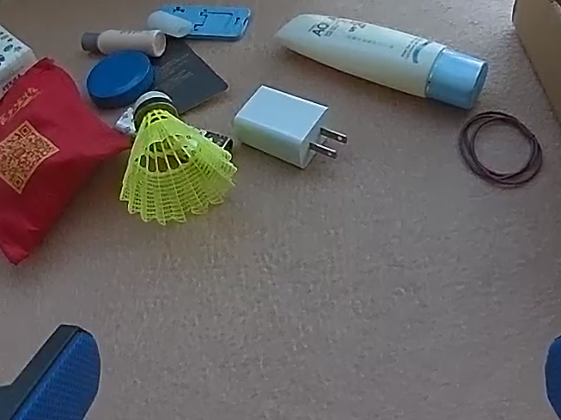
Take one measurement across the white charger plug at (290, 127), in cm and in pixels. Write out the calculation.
Actual span: about 3.8 cm
Edges: (278, 158), (303, 98)
Span in pixels = sqrt((303 - 278)^2 + (158 - 98)^2) = 65 px
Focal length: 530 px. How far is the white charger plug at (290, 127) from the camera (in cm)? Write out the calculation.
Depth = focal length * actual span / span in pixels = 530 * 3.8 / 65 = 31.0 cm
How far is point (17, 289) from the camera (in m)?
0.270
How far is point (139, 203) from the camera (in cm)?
27.3
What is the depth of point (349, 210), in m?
0.291
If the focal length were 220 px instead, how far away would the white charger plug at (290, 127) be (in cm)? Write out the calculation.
Depth = focal length * actual span / span in pixels = 220 * 3.8 / 65 = 12.9 cm
